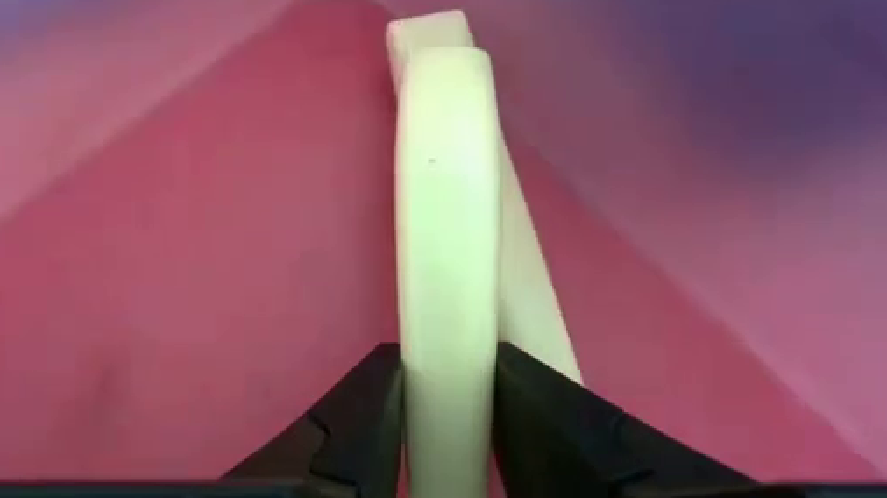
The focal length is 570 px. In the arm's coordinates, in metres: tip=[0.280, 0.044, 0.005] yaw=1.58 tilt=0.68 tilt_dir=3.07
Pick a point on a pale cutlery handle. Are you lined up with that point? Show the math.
Pale cutlery handle: pixel (449, 213)
Spot straight below the gripper: (442, 363)
Offset right in the image: about -0.002 m
Offset up in the image: about 0.021 m
Image right, in the arm's axes = (cos(yaw), sin(yaw)) = (cos(1.58), sin(1.58)) = (-0.009, 1.000)
Image up, in the arm's axes = (-sin(yaw), cos(yaw)) = (-1.000, -0.009)
Move = offset right * image right + offset up * image up = -0.002 * (-0.009, 1.000) + 0.021 * (-1.000, -0.009) = (-0.021, -0.002) m
Target = tip + move = (0.280, 0.044) + (-0.021, -0.002) = (0.259, 0.042) m
Length of the move = sqrt((-0.021)^2 + (-0.002)^2) = 0.021 m
Lined up (within 0.02 m)? 0.021 >= 0.02, so no
